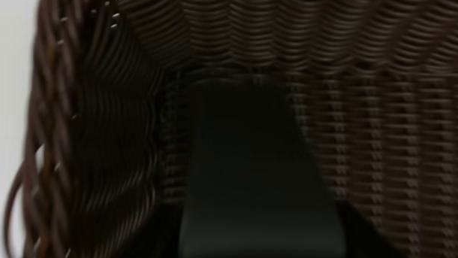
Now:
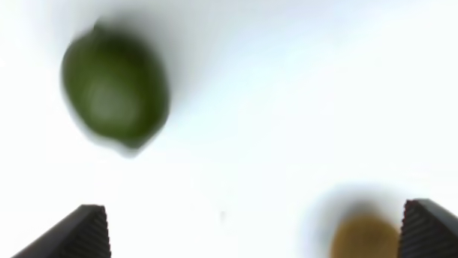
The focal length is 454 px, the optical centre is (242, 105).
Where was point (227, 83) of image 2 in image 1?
out of view
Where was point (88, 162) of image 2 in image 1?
out of view
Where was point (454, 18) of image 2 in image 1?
out of view
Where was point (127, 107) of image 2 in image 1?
out of view
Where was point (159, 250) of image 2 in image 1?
out of view
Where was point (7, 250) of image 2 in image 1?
out of view
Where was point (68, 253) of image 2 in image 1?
on the gripper
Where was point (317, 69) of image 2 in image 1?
out of view
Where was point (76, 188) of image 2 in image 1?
out of view
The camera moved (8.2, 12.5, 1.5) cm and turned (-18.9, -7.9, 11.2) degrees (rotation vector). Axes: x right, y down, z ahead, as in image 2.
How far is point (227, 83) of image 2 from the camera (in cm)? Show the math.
Match in image 1: out of view, so can't triangulate
Depth by eye ≈ 30.4 cm
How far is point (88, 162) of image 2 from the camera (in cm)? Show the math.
Match in image 1: out of view, so can't triangulate
Depth by eye ≈ 31.8 cm
